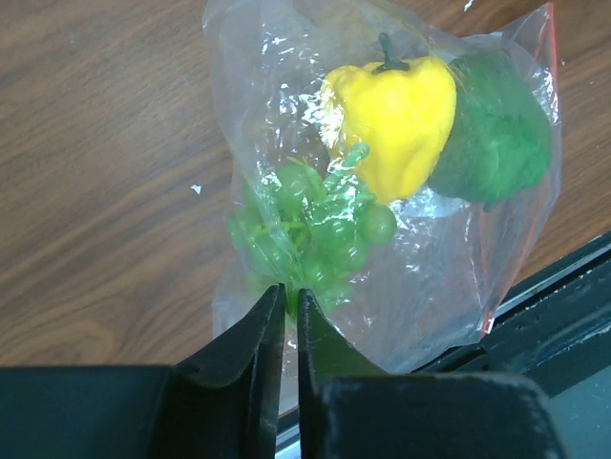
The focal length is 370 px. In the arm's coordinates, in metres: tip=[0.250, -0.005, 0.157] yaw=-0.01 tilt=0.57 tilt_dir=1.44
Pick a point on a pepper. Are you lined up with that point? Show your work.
Pepper: at (395, 109)
Where the gripper would land: (283, 213)
Gap right in the image ≈ 0.058 m
Gap up in the image ≈ 0.074 m
Image right, in the arm's axes = (cos(yaw), sin(yaw)) = (cos(-0.01), sin(-0.01)) = (1.000, -0.010)
Image up, in the arm's axes = (-sin(yaw), cos(yaw)) = (0.010, 1.000)
Move = gap right × image right + gap up × image up = 0.058 × (1.000, -0.010) + 0.074 × (0.010, 1.000) = (0.059, 0.073) m
Goal = tip + move = (0.250, -0.005) + (0.059, 0.073) = (0.309, 0.068) m
Length of the move = √(0.059² + 0.073²) = 0.094 m
Lined up (within 0.02 m)? 0.094 ≥ 0.02, so no
